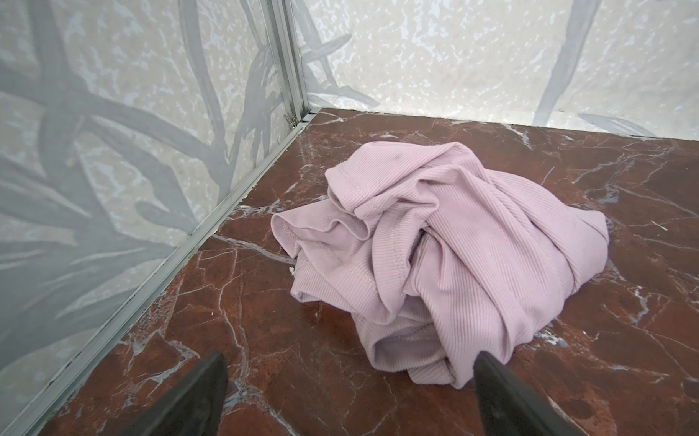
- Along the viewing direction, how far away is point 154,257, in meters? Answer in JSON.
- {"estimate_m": 0.294}
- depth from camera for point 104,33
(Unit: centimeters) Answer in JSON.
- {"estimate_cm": 22.4}
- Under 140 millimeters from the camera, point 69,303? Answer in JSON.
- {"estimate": false}
